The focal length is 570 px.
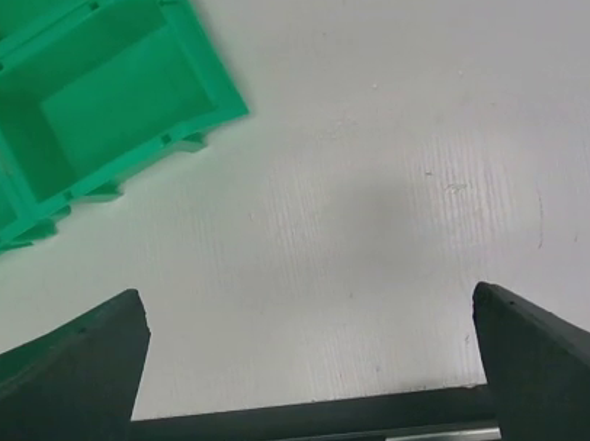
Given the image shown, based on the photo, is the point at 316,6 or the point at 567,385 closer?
the point at 567,385

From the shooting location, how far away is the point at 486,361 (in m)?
0.136

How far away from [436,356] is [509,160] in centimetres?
18.1

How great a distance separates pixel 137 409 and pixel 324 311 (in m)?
0.201

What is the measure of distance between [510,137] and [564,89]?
6.0cm

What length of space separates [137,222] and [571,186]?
383 mm

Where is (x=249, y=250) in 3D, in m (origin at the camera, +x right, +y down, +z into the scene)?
(-0.042, 0.027, 0.507)

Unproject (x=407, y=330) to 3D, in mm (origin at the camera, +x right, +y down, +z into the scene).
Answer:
(98, 97, 493)

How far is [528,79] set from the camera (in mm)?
472

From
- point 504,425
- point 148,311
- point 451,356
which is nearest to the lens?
point 504,425

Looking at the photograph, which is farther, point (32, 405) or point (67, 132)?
point (67, 132)

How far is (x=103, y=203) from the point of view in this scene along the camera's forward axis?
52.3cm

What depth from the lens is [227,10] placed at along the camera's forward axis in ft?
1.647

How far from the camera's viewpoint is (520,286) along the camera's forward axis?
0.478 metres

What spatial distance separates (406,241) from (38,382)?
0.422m

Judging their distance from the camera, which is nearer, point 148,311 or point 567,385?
point 567,385

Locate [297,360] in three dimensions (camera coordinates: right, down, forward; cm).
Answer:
(0.1, 12.7, 50.7)

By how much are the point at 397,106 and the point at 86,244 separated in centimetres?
30.9

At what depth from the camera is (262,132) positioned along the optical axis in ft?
1.646

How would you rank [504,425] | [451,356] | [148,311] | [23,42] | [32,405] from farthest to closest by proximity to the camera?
1. [148,311]
2. [451,356]
3. [23,42]
4. [504,425]
5. [32,405]

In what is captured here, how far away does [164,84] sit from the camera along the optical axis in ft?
1.648

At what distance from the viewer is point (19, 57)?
43.9 cm

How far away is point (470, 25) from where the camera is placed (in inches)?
18.77
